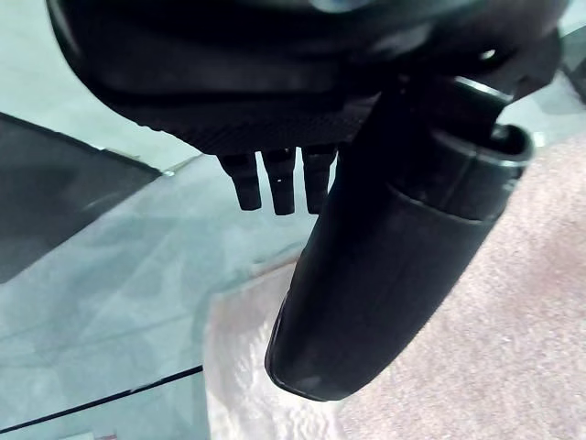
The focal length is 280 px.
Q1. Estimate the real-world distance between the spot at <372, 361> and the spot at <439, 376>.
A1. Around 0.119 meters, point to point.

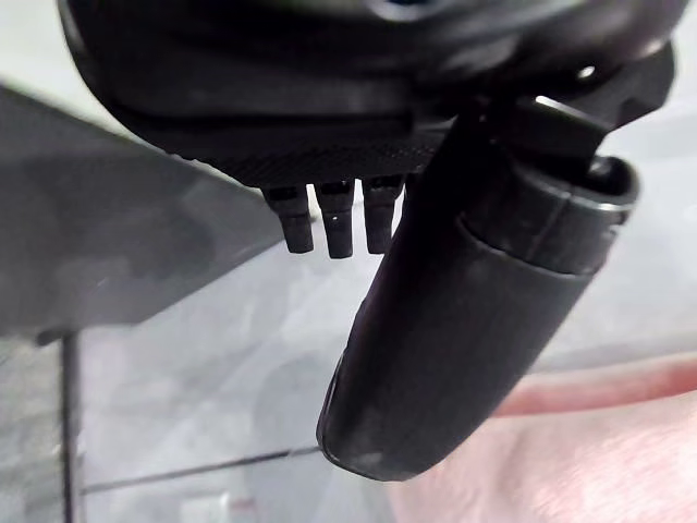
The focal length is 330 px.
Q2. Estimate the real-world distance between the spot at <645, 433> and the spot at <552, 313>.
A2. Around 0.168 meters, point to point.

